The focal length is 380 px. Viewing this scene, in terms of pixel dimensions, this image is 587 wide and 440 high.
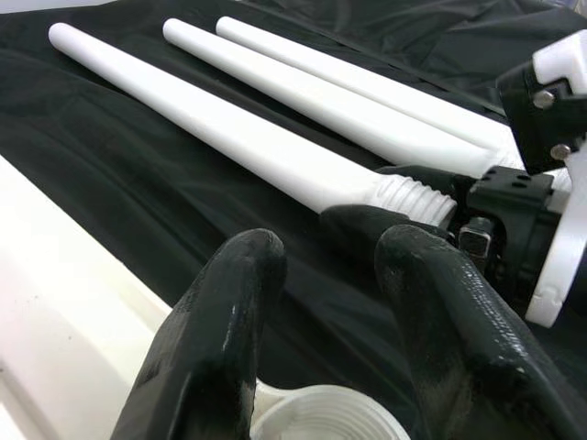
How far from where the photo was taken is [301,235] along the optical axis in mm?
230

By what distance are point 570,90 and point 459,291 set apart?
4.56 inches

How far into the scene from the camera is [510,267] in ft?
0.517

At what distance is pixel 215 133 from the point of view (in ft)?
0.878

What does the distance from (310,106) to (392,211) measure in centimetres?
15.9

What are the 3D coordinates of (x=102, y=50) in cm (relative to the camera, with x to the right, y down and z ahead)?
(-17.6, -15.0, 32.9)

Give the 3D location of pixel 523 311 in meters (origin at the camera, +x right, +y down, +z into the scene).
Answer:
(0.098, 0.041, 0.162)

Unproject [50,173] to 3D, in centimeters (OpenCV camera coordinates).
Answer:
(-17.1, -3.1, 25.4)

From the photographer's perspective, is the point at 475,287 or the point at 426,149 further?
the point at 426,149

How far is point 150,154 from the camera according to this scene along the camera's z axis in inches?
10.77

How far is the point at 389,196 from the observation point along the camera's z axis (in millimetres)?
200

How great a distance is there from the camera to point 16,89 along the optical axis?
31.8 cm

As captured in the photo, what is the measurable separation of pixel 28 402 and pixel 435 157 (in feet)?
0.871

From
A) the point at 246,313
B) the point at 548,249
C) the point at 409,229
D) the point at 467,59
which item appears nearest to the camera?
the point at 246,313

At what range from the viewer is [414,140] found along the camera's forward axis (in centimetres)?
27.7

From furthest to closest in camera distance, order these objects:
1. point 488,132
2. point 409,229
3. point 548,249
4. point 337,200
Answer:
point 488,132
point 337,200
point 548,249
point 409,229

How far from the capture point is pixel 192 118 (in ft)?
0.912

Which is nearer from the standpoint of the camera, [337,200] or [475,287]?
[475,287]

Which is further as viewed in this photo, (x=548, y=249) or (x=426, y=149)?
(x=426, y=149)

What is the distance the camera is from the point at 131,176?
0.258 meters

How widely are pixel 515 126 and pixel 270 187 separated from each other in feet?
0.525

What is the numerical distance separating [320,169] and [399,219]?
6.6cm

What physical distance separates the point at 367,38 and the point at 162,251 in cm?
46.2
